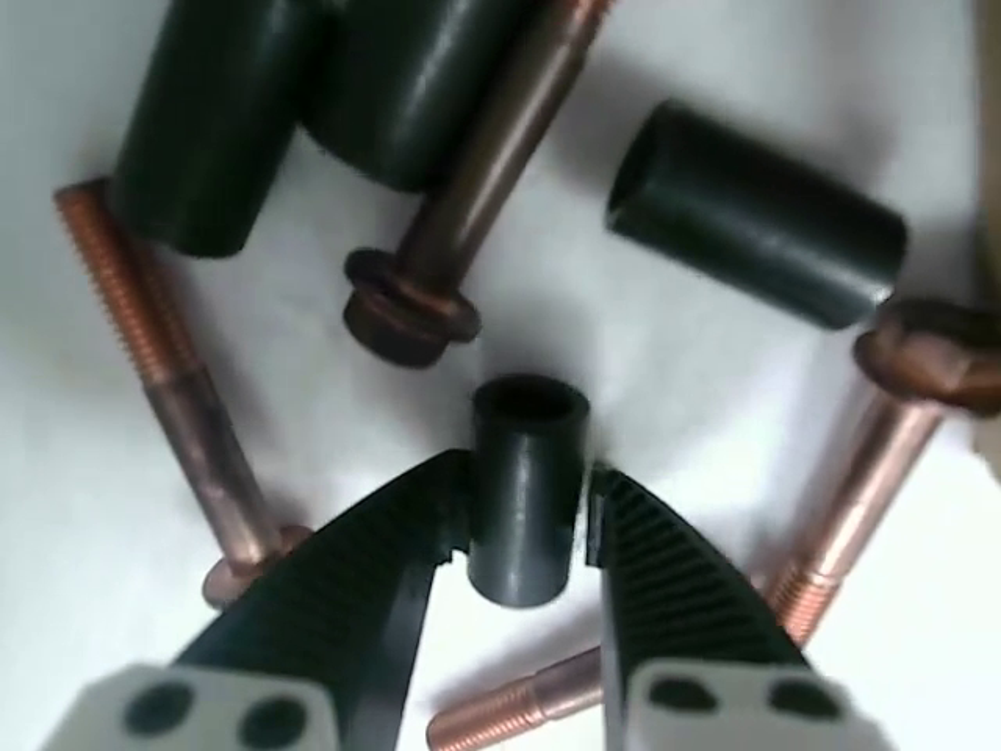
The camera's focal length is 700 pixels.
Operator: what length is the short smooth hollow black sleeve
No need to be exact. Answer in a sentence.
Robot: The length of the short smooth hollow black sleeve is about 0.04 meters.
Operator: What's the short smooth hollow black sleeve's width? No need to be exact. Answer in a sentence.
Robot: The short smooth hollow black sleeve measures 0.02 meters across.
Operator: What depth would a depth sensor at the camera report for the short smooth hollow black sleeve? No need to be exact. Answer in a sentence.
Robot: The short smooth hollow black sleeve lies at roughly 0.12 meters from the camera.
